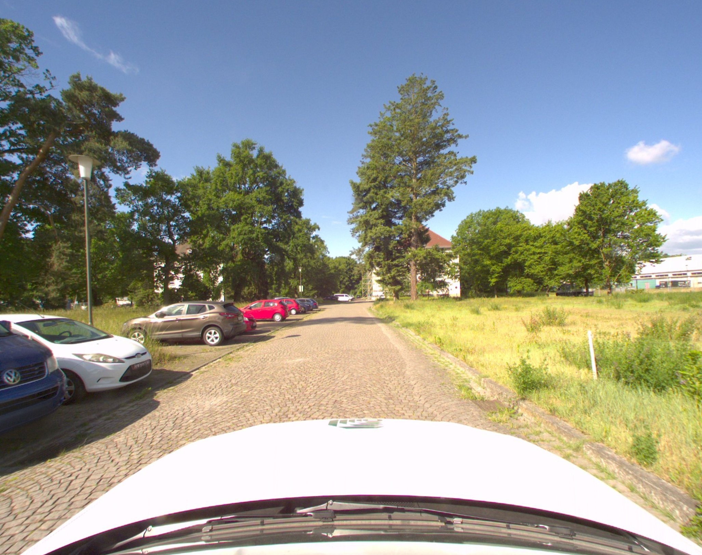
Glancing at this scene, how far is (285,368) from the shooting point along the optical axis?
721cm

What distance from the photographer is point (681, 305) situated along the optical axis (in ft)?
63.8

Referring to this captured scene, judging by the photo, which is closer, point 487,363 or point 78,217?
point 487,363

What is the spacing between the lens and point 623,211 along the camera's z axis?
3058 cm

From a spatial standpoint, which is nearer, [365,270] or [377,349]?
[377,349]

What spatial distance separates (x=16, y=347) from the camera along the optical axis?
393 centimetres

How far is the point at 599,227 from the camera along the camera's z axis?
106ft

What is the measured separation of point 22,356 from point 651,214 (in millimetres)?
40649

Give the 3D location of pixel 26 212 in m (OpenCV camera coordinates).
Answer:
(-29.51, -5.74, 30.41)

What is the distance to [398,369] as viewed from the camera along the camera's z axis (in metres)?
6.86

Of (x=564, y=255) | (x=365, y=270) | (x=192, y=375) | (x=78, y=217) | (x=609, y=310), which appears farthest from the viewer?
(x=365, y=270)

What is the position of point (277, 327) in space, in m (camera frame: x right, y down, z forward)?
(-4.08, 2.72, 18.07)

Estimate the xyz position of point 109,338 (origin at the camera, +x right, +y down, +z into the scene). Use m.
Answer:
(-4.77, 1.19, 6.48)

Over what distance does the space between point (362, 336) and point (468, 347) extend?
16.0 feet

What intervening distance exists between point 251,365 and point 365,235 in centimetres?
3889

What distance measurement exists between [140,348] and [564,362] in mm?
7932

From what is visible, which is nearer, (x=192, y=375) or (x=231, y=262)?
(x=192, y=375)

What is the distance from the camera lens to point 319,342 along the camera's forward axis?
36.6 ft

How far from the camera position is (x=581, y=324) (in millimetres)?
13416

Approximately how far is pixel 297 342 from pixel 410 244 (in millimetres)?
38314

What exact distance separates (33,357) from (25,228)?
35.7 m

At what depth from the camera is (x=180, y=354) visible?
9902 millimetres

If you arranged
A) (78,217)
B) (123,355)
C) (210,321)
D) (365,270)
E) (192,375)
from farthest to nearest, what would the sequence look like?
(365,270)
(78,217)
(210,321)
(192,375)
(123,355)
